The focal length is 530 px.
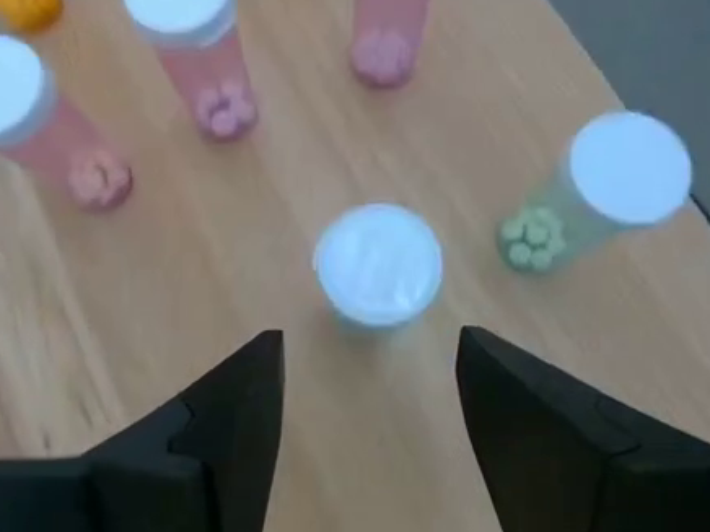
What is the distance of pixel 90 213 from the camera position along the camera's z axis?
0.173m

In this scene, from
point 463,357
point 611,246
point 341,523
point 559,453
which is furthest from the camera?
point 611,246

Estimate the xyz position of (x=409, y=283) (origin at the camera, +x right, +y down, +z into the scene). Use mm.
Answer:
(11, 4, 109)

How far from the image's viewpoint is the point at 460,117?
18.6 cm

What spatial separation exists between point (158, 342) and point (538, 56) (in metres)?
0.164

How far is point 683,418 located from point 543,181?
3.34 inches

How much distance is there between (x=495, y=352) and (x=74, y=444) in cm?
28.9

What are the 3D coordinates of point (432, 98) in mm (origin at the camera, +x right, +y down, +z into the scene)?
(27, -59, 187)

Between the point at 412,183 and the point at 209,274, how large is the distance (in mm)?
74

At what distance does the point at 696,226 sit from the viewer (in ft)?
0.590

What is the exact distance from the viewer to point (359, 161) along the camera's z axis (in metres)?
0.181

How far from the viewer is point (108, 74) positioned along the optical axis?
0.608ft

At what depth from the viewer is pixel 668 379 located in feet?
0.553

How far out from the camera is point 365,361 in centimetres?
16.6

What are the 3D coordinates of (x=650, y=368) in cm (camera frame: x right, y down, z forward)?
(9.1, 3.2, 16.9)

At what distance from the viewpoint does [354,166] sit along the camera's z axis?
0.181 metres

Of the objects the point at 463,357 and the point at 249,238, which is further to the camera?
the point at 249,238

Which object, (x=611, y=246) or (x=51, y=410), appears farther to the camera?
(x=51, y=410)

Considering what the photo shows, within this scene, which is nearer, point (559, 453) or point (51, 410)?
point (559, 453)

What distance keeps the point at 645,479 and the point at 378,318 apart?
59mm

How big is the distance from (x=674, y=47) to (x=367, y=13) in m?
1.444

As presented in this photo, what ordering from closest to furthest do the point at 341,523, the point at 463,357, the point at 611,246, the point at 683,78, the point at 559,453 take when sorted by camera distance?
the point at 559,453 < the point at 463,357 < the point at 341,523 < the point at 611,246 < the point at 683,78

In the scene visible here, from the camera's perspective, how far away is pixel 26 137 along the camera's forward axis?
0.120m
